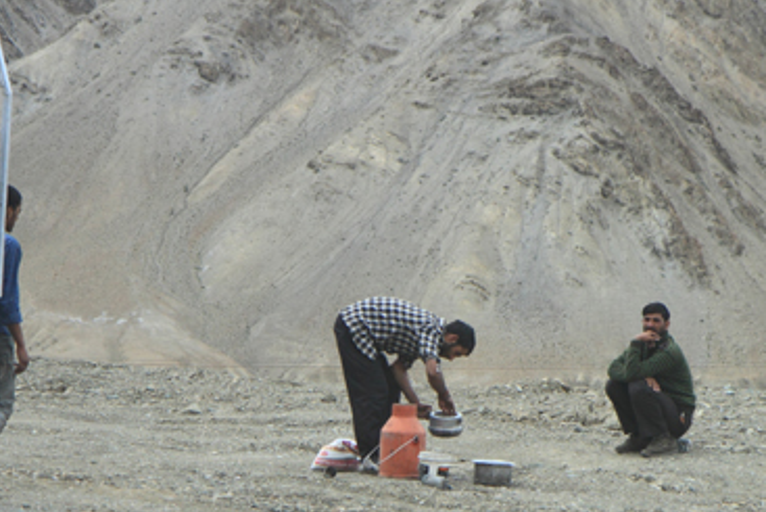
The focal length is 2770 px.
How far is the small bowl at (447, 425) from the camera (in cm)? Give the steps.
Opposite edges: (428, 424), (462, 424)
Actual size ≈ 22.6 cm
Size in pixels = 462 - 428 = 34 px
Depth = focal length * actual size / size in pixels = 2770 * 22.6 / 34 = 1841.2 cm
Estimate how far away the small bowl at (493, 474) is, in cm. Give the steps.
Opposite edges: (473, 472), (512, 473)
Actual size ≈ 27.7 cm
Size in pixels = sqrt((512 - 473)^2 + (473 - 472)^2) = 39 px
Depth = focal length * actual size / size in pixels = 2770 * 27.7 / 39 = 1967.4 cm
